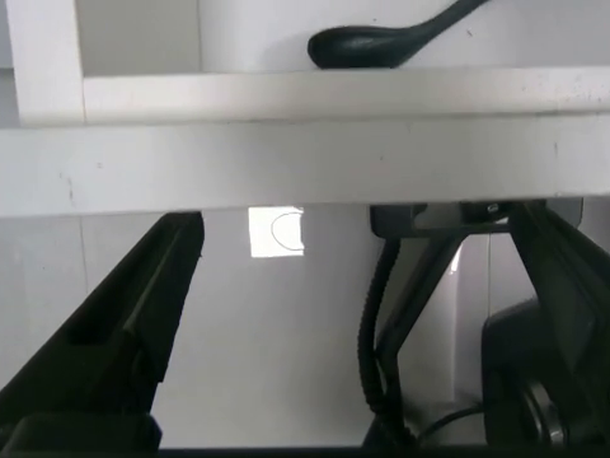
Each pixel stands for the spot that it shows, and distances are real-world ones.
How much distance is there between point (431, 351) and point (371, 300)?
0.358ft

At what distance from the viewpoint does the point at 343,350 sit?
0.585m

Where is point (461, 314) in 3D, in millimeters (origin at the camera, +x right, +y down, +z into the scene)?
(147, 80, 375)

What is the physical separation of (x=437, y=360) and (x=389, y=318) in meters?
0.063

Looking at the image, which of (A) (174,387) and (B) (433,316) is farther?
(A) (174,387)

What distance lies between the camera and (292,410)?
603 millimetres

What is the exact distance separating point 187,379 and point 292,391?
0.501 feet

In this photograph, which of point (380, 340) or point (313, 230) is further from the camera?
point (313, 230)

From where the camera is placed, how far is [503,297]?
1.215ft

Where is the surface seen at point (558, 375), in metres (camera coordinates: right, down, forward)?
(0.275, 0.160, 0.425)

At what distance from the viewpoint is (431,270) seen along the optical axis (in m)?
0.375

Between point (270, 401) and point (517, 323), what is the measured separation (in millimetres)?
377

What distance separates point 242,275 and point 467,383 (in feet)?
1.046

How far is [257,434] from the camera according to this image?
61.1 cm

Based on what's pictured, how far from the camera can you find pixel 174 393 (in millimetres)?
599

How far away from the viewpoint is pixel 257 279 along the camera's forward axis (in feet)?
1.873

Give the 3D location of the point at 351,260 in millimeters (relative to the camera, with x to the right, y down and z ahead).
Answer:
(64, 43, 565)

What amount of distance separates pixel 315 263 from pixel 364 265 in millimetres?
67

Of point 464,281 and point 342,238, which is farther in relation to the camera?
point 342,238

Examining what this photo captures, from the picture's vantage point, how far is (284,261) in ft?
1.862

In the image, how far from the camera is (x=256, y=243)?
0.566 meters
